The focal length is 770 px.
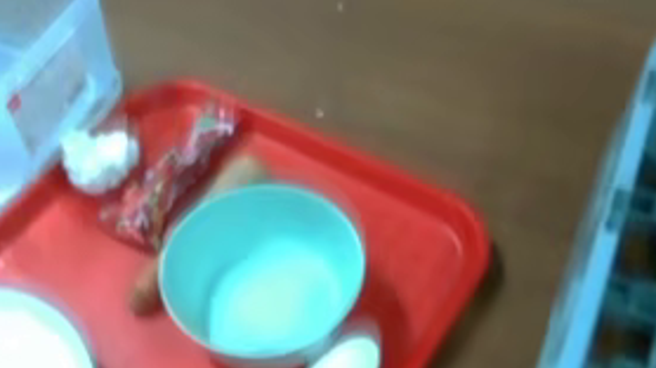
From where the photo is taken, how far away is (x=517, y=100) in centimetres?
58.7

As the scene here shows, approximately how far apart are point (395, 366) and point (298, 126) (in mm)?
191

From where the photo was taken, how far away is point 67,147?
52.5 centimetres

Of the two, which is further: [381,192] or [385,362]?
[381,192]

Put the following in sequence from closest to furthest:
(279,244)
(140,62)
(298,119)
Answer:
(279,244) < (298,119) < (140,62)

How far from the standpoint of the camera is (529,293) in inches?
18.91

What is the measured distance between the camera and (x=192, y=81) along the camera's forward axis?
0.592 metres

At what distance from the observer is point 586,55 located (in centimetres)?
61.4

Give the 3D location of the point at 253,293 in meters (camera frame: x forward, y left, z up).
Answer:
(0.482, 0.048, -0.069)

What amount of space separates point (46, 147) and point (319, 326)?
242 millimetres

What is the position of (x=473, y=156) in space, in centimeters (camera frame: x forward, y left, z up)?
(55.3, -10.0, 1.9)

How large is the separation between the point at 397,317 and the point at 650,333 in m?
0.139

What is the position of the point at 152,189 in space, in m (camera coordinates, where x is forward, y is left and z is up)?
(0.523, 0.123, -0.004)

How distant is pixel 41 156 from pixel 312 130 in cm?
19.7

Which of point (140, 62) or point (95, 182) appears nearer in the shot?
point (95, 182)

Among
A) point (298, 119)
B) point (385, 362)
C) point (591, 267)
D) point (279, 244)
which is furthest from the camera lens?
point (298, 119)

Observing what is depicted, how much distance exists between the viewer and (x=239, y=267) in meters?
0.493

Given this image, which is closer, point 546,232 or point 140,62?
point 546,232

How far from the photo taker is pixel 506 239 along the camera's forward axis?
1.665 ft

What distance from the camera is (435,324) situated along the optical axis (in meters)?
0.455

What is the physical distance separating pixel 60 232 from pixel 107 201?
40 mm

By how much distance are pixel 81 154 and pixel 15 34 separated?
0.594ft

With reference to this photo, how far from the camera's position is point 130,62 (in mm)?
634
